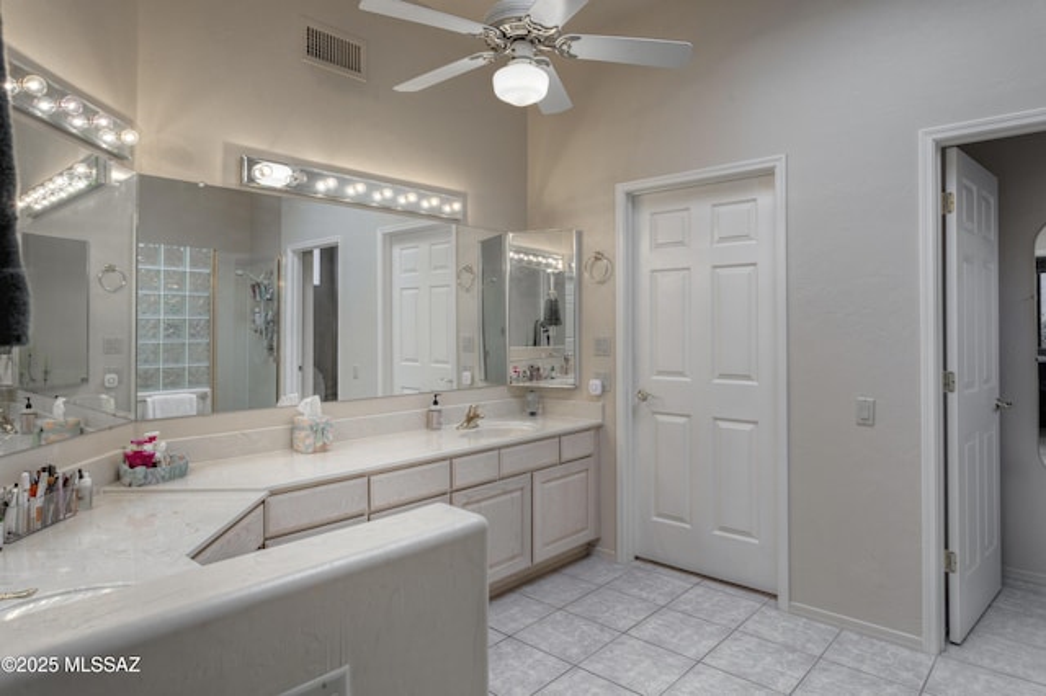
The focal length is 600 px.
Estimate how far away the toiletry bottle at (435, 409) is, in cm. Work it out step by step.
Edge pixels: (434, 393), (434, 430)
Actual span ≈ 20.4 cm
Span in pixels = 430 − 393 = 37 px
Depth = focal length × actual span / span in pixels = 600 × 20.4 / 37 = 330.8 cm
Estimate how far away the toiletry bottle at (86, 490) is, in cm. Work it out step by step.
Edge pixels: (86, 470), (83, 510)
Actual span ≈ 12.1 cm
Span in pixels = √((86 − 83)² + (510 − 470)²) = 40 px
Depth = focal length × actual span / span in pixels = 600 × 12.1 / 40 = 181.5 cm
